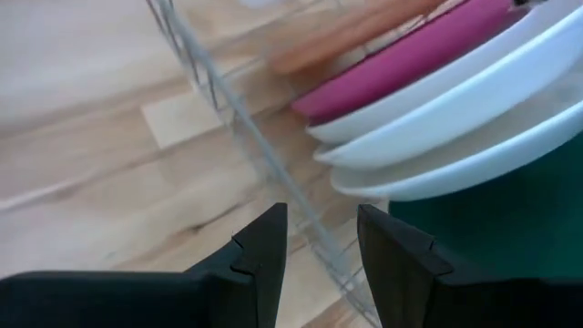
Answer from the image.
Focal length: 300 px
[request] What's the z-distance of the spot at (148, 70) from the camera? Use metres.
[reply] 0.28 metres
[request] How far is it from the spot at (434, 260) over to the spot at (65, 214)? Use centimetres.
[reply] 28 centimetres
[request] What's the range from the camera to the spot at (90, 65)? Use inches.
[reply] 10 inches
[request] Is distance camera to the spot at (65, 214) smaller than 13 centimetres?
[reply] no
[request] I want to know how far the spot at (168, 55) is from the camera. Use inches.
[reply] 11 inches
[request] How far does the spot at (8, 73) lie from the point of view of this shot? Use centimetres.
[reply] 24 centimetres
